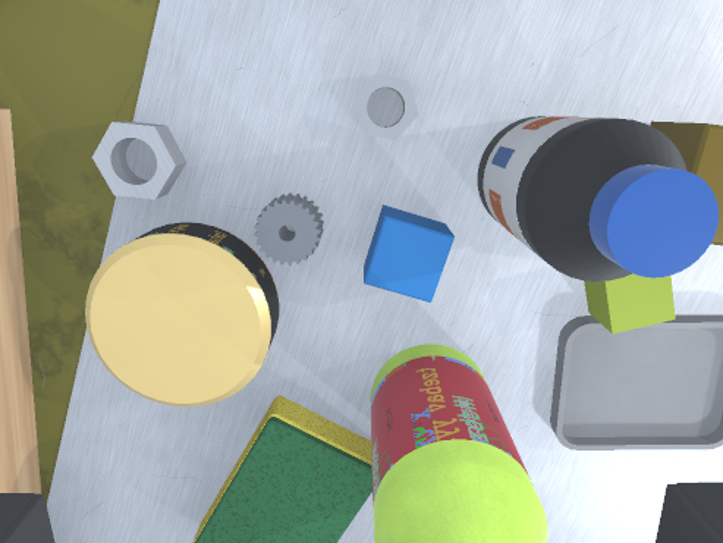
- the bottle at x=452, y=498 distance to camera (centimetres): 18.6
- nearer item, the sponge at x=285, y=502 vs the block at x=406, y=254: block
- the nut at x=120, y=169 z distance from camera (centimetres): 26.1
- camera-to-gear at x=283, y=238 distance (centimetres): 25.9
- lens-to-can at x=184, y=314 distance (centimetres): 25.3
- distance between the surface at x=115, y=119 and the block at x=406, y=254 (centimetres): 15.0
